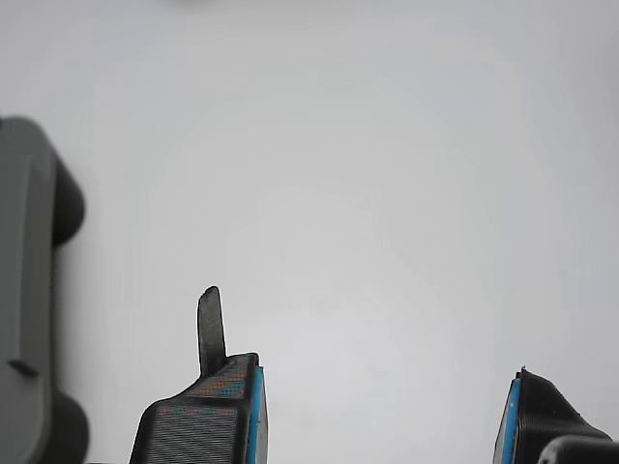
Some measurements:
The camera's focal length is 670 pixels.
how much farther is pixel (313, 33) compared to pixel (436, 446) 96mm more distance.
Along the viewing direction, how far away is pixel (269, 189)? About 320mm.
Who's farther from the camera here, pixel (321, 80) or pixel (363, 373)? Probably pixel (321, 80).
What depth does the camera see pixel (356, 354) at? 285mm from the camera.
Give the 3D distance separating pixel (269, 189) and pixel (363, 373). Looks like 100mm.
